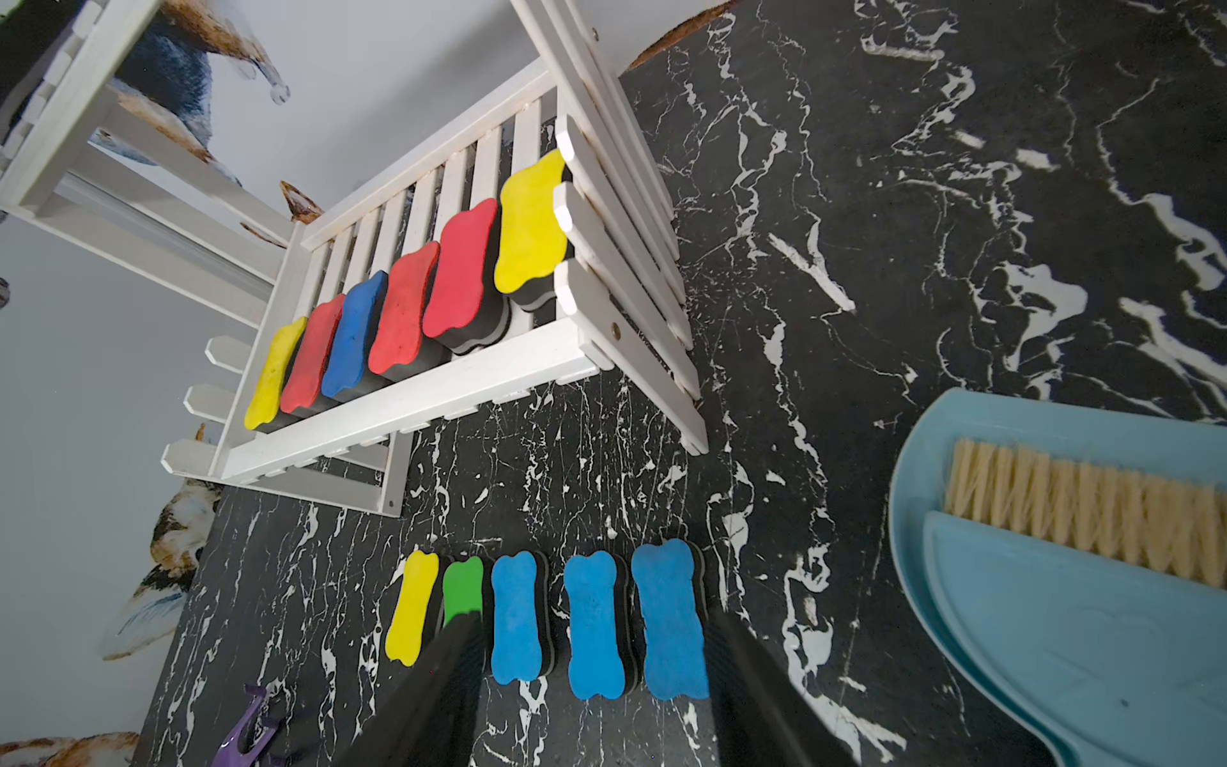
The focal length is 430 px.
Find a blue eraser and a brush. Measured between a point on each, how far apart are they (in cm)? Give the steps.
Blue eraser: pixel (662, 565), depth: about 24.2 cm
Brush: pixel (1045, 504), depth: about 18.0 cm
Offset in the image plane: about 15.9 cm
Depth offset = 24.2 - 18.0 = 6.2 cm
Distance = sqrt(offset in the image plane^2 + depth offset^2) = sqrt(15.9^2 + 6.2^2) = 17.1 cm
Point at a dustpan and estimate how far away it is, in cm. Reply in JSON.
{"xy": [1041, 616], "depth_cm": 16.7}
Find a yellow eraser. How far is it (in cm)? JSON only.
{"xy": [534, 241], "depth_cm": 18.8}
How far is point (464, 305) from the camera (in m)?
0.195
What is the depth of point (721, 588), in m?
0.240
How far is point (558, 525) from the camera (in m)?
0.308
